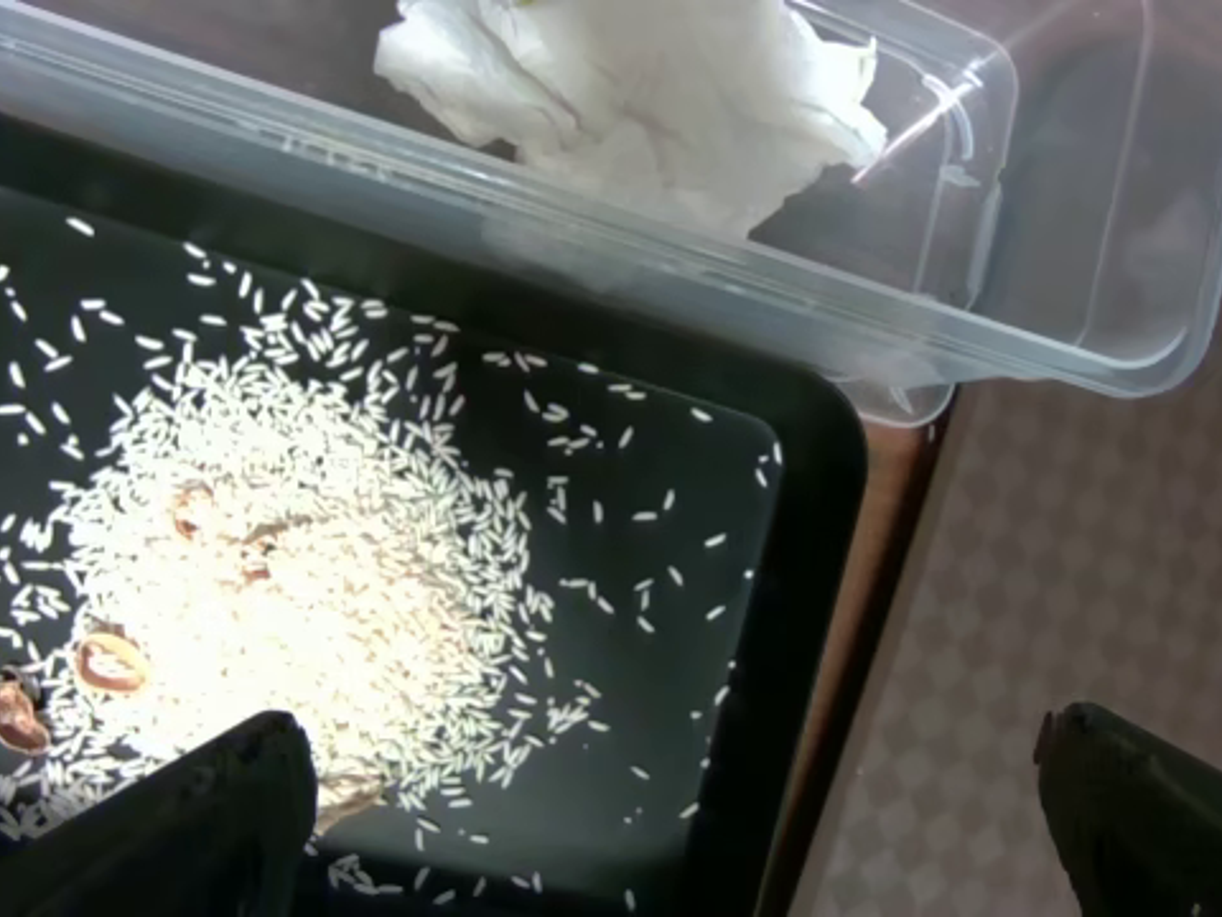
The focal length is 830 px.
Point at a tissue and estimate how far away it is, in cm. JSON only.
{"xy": [678, 103], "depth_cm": 23.5}
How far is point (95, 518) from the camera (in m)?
0.225
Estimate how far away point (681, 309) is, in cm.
21.8
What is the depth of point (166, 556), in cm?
22.8
